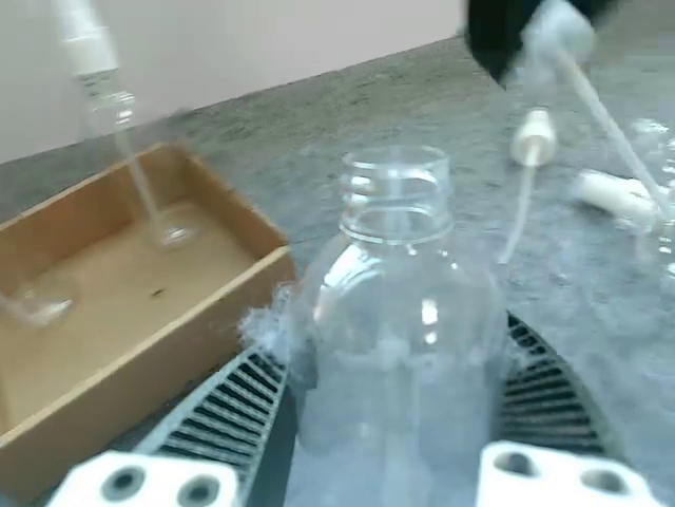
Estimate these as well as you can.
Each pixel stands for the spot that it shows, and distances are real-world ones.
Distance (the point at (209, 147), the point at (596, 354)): 30.1 cm
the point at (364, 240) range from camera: 10.3 cm
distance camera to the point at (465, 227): 27.1 cm
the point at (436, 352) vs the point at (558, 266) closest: the point at (436, 352)
